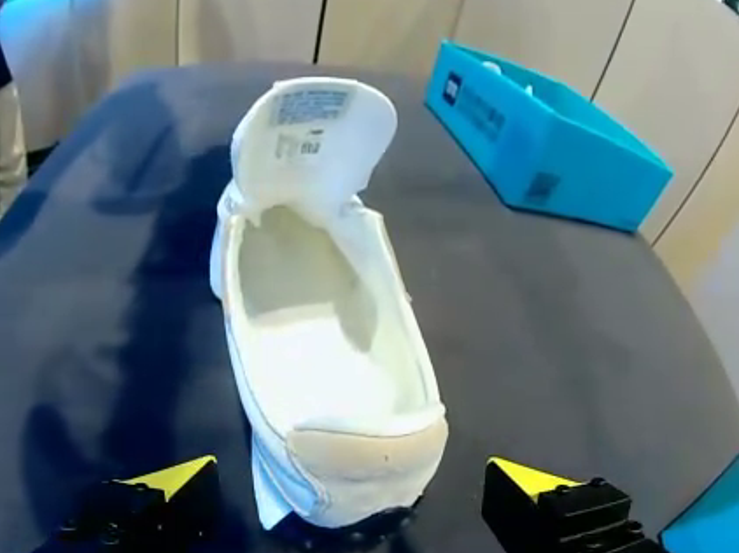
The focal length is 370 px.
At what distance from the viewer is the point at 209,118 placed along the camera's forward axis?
0.484m

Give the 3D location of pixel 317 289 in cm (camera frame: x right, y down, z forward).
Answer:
(-3.5, 0.9, 25.0)

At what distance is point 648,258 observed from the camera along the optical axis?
0.485 metres

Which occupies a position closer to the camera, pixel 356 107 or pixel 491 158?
pixel 356 107

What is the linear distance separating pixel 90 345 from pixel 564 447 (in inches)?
14.31

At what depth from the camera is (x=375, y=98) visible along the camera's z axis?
0.495ft

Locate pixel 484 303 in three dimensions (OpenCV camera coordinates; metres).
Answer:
(0.102, 0.022, 0.316)

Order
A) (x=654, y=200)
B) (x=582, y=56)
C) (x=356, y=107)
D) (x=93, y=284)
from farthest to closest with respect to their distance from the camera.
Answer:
(x=582, y=56), (x=654, y=200), (x=93, y=284), (x=356, y=107)

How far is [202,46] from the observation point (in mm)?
1413

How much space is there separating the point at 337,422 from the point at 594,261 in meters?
0.446

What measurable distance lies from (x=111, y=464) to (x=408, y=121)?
23.84 inches

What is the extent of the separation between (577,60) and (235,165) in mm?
2068

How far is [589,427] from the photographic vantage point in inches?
9.66

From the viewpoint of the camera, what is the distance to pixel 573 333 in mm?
317

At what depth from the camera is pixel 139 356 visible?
0.703ft

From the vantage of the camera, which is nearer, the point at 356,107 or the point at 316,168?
the point at 356,107

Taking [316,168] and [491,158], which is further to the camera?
[491,158]

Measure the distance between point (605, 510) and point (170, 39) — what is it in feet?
6.929

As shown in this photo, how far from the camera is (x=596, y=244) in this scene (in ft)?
1.489

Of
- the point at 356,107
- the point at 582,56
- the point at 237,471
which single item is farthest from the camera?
the point at 582,56

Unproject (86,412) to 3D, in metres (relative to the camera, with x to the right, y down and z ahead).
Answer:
(-0.185, 0.081, 0.176)

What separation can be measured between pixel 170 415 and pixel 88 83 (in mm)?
2163

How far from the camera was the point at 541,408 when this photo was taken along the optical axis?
25.0 centimetres
